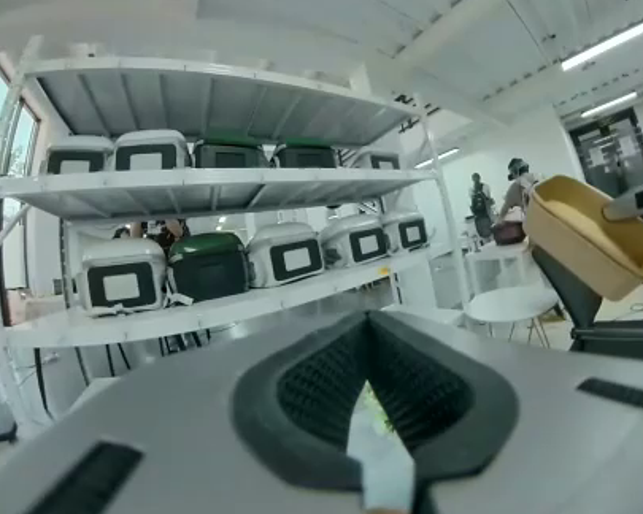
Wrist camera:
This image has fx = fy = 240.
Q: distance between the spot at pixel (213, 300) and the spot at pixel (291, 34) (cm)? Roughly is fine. 184 centimeters
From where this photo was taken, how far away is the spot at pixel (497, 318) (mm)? 934 millimeters
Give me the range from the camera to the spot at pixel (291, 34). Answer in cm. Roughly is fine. 130 centimeters
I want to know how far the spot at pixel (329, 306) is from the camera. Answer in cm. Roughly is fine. 384 centimeters
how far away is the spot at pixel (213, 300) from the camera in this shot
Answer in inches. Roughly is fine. 33 inches
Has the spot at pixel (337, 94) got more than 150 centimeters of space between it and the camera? no
